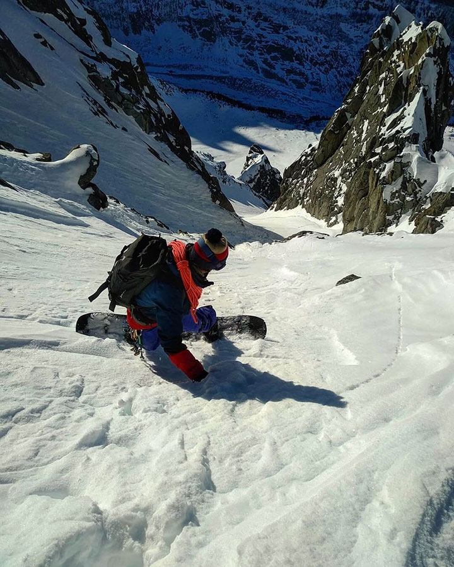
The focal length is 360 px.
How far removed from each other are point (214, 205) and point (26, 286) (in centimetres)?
1763

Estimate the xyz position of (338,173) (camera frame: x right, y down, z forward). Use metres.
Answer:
(8.93, -8.77, 28.42)

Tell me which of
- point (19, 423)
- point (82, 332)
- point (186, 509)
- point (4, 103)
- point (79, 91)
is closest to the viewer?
point (186, 509)

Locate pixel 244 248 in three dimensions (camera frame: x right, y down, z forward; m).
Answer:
(0.66, -1.29, 13.16)

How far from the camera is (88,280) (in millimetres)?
5930

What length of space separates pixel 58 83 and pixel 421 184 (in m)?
20.3

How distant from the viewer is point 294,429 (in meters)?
2.35

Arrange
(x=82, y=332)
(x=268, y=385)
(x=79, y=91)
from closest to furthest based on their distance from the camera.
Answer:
1. (x=268, y=385)
2. (x=82, y=332)
3. (x=79, y=91)

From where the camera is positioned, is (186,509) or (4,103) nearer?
(186,509)

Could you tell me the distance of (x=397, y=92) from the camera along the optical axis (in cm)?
2372

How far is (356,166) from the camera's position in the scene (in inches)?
1030

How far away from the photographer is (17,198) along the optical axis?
902 centimetres

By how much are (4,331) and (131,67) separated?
89.6 ft

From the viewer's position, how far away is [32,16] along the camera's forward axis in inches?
844

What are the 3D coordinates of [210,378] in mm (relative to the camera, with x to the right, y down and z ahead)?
(-152, 872, 3252)

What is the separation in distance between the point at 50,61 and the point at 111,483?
25.0m

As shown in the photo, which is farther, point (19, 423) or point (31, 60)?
point (31, 60)

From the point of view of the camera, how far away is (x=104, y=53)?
2403cm

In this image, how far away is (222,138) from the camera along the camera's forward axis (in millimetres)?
73688

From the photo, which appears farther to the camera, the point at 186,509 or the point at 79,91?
the point at 79,91

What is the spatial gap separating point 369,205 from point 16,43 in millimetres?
22054

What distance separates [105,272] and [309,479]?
5.57m

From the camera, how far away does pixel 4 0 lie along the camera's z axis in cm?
2062
